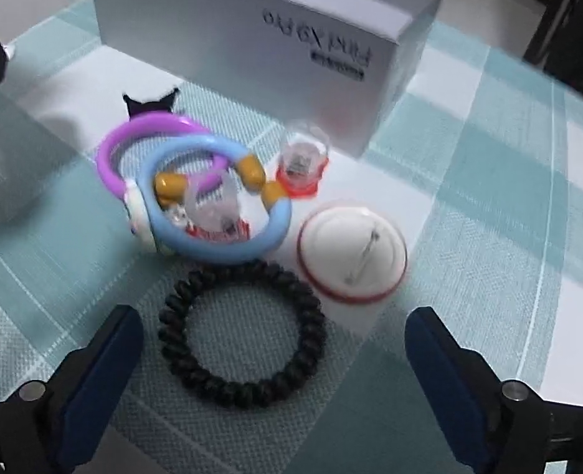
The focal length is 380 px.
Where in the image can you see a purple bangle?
[142, 130]

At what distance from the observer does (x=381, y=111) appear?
0.15m

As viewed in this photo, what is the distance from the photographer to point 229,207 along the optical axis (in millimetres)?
126

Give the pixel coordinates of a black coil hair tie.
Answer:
[241, 333]

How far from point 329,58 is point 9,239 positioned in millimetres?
148

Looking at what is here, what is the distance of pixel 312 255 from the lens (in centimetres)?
13.7

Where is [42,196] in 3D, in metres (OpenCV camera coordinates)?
(-0.105, -0.015, 0.138)

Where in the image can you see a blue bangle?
(209,210)

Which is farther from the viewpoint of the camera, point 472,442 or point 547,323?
point 547,323

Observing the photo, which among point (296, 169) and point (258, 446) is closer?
point (258, 446)

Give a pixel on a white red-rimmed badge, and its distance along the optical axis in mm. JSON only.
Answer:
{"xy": [353, 252], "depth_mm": 140}

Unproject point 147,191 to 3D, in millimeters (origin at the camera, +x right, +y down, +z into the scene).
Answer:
(-47, -14, 119)

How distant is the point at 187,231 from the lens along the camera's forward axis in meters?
0.12

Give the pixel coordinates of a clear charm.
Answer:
(305, 159)

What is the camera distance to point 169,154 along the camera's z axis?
137 millimetres

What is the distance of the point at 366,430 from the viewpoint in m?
0.11

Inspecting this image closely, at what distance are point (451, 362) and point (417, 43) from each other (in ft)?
0.49

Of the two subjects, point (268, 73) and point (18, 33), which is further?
point (18, 33)

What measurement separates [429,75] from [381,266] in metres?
0.15

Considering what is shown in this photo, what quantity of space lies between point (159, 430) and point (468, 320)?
11.2cm

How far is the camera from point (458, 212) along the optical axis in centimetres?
15.9

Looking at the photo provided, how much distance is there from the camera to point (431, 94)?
20.6 centimetres
